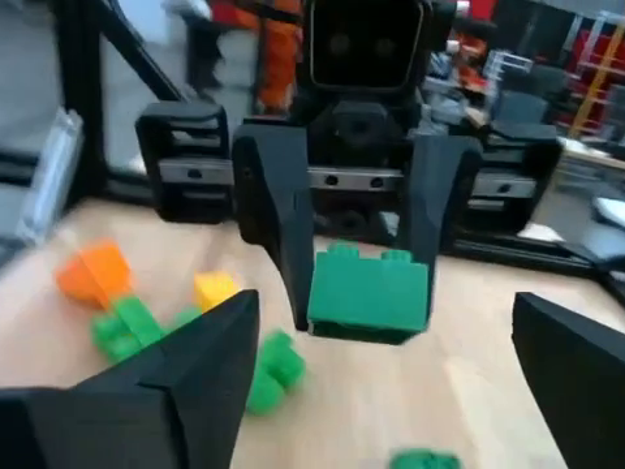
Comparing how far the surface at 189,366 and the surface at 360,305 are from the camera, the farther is the surface at 360,305.
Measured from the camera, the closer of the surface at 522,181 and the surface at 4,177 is the surface at 522,181.
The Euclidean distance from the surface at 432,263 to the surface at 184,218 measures 125 mm.
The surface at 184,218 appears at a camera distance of 209 mm.
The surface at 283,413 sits 318 mm from the camera.
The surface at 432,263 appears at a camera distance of 138 mm.
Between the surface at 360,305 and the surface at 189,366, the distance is 53 mm.
